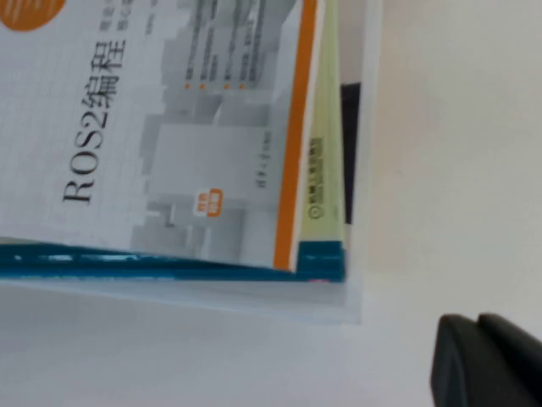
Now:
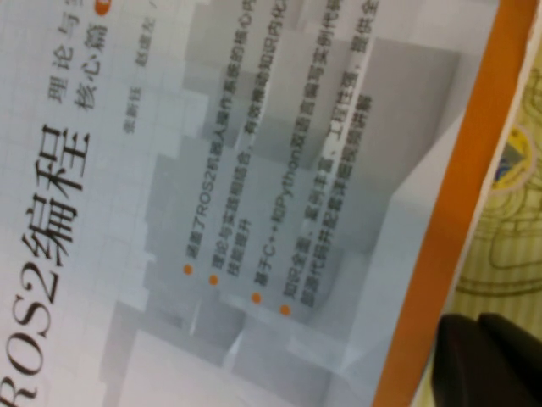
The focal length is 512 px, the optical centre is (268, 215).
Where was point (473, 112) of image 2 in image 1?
out of view
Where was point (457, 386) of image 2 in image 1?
on the gripper
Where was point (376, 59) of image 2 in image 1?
out of view
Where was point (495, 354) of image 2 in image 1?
on the gripper
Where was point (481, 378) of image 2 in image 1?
on the gripper
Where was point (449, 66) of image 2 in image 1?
out of view
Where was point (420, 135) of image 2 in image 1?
out of view
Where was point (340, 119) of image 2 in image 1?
out of view
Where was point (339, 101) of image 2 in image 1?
out of view
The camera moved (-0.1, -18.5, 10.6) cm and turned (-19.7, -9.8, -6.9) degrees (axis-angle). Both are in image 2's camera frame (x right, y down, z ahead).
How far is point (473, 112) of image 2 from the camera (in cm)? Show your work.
Match in image 1: out of view, so can't triangulate
Depth by eye ~ 10.6 cm
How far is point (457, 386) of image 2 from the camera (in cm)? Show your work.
Match in image 1: it moves with the camera, so can't triangulate
Depth by eye ~ 9.6 cm
